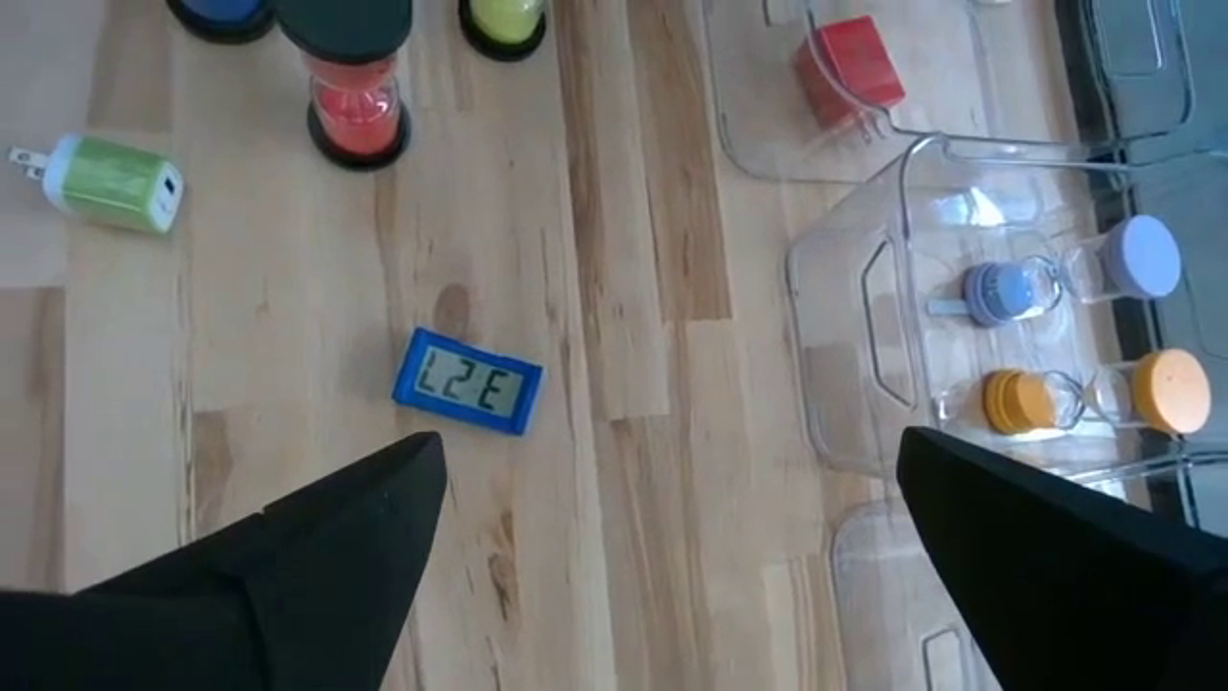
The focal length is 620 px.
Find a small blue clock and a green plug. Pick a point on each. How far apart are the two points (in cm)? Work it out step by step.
Small blue clock: at (465, 386), depth ~ 29.1 cm
Green plug: at (114, 185), depth ~ 24.2 cm
Offset across the image ~ 15.1 cm
Depth offset = 29.1 - 24.2 = 4.9 cm
Straight-line distance = sqrt(offset across the image**2 + depth offset**2) = sqrt(15.1**2 + 4.9**2) = 15.9 cm
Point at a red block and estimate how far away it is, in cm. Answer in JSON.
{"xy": [849, 60], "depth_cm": 36.9}
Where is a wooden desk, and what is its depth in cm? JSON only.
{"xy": [634, 559], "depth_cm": 31.7}
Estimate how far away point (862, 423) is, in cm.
37.2
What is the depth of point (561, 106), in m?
0.339
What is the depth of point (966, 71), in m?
0.444
